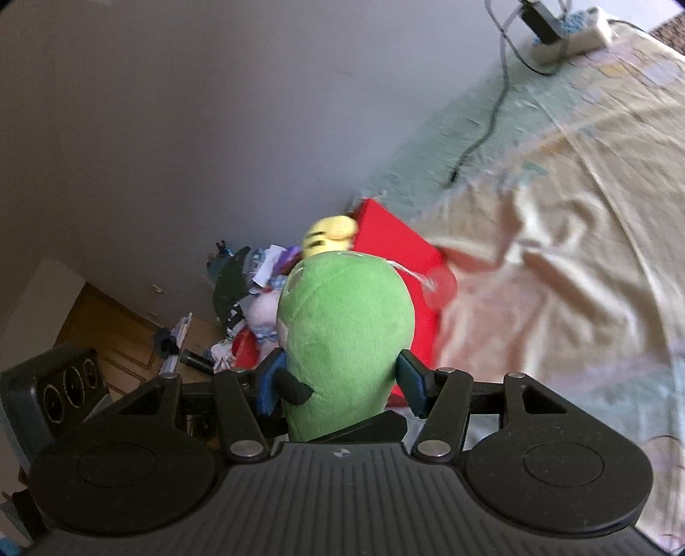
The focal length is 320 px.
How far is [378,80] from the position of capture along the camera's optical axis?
577 millimetres

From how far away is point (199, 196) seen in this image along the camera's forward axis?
0.99 meters

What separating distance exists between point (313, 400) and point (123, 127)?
1.11 meters

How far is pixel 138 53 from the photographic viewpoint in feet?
1.83

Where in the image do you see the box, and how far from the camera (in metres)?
(398, 248), 0.339 metres

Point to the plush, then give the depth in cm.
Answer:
(346,342), 12.2 cm

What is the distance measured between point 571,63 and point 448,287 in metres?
0.40

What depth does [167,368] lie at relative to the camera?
1.23 meters

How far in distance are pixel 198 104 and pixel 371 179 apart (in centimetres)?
50.7

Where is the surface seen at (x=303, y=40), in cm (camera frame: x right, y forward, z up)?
(-8.3, 53.0, 49.5)

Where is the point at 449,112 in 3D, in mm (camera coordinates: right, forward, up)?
(223, 583, 349)

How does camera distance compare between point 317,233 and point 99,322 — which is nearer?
point 317,233

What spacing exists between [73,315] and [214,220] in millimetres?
2110

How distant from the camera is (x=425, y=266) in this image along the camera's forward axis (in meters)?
0.36

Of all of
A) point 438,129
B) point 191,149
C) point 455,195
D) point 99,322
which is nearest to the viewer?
point 455,195

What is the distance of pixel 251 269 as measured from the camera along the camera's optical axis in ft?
3.13

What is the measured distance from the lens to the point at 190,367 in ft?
3.58

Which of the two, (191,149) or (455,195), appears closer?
(455,195)

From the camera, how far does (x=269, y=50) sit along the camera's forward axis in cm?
55.6
